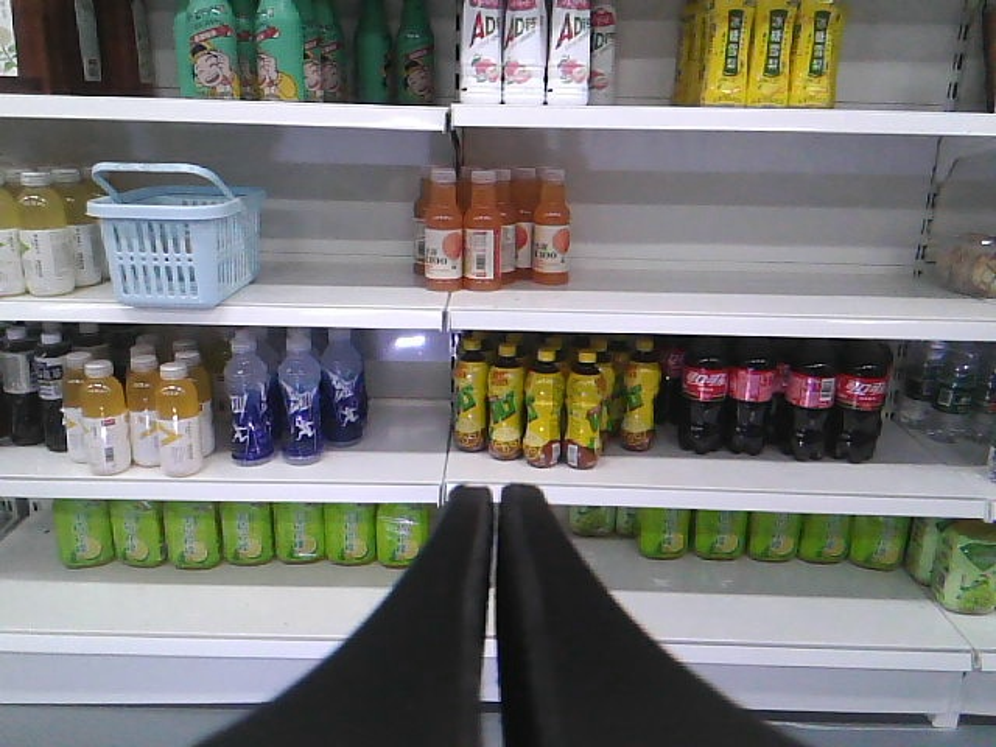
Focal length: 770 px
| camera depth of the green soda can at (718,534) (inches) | 48.8 |
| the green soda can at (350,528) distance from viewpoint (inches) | 47.4 |
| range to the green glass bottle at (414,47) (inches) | 51.7 |
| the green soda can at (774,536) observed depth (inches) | 48.7 |
